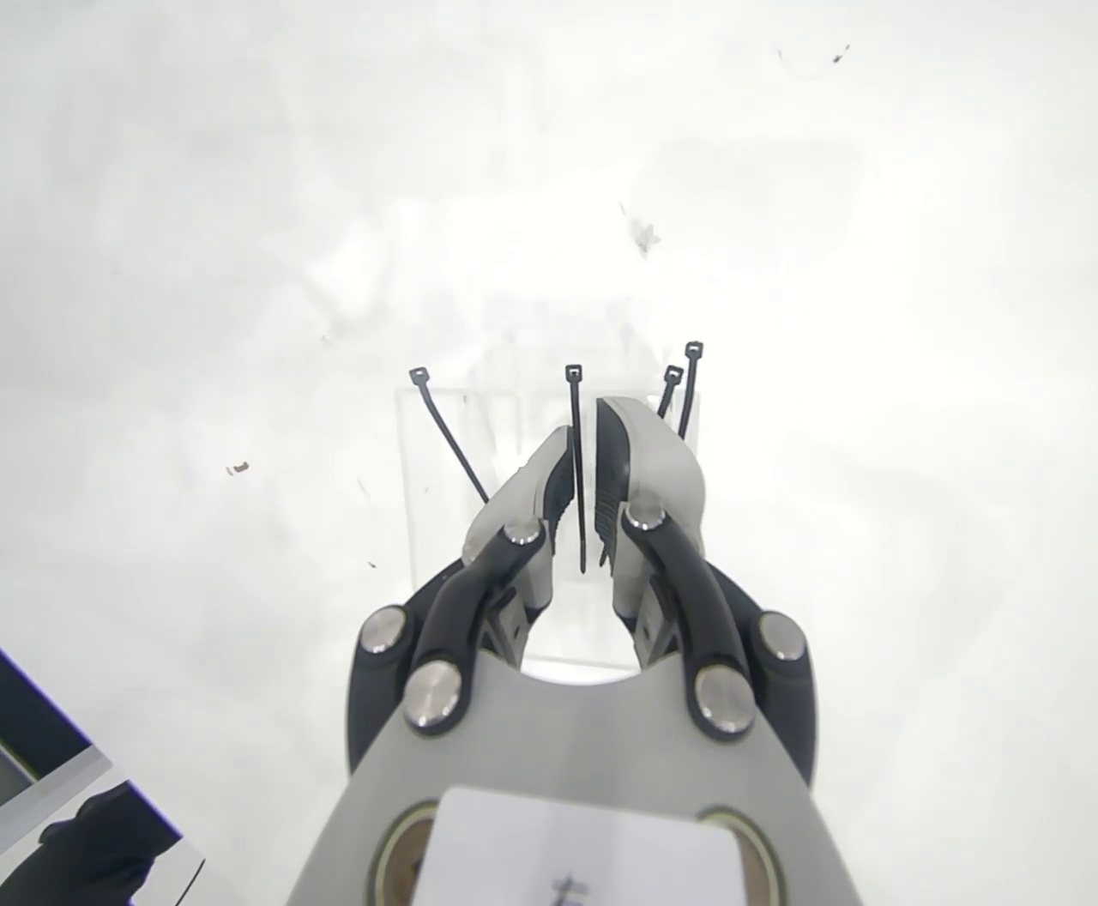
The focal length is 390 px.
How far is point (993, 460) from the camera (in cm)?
14.0
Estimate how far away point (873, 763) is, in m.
0.166
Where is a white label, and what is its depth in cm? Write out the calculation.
Location: (497, 848)
Edges: (428, 846), (737, 846)
Span in the image = 737 - 428 = 309 px
Actual span ~ 3.6 cm
Depth = focal length * actual span / span in the image = 390 * 3.6 / 309 = 4.5 cm
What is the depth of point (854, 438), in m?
0.145
